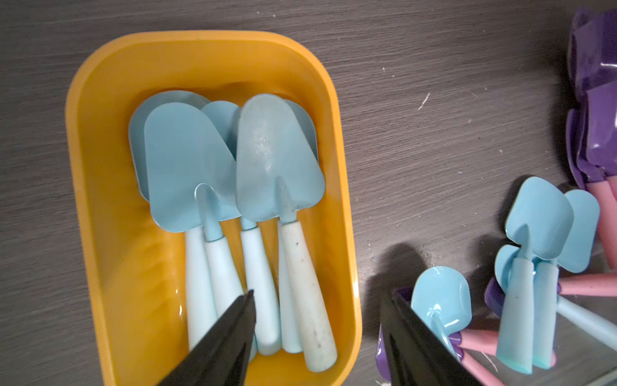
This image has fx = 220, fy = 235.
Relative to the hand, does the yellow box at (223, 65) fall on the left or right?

left

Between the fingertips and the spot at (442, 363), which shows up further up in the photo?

the fingertips

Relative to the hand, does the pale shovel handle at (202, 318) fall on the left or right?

left

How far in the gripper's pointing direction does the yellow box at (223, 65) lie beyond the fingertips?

4.3 inches

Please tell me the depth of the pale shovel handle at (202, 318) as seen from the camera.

6.6 inches

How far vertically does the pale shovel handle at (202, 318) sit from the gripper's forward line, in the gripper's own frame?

2.9 inches down

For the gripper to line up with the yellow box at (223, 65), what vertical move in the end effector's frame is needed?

3.6 inches up

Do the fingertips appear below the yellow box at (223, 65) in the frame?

yes

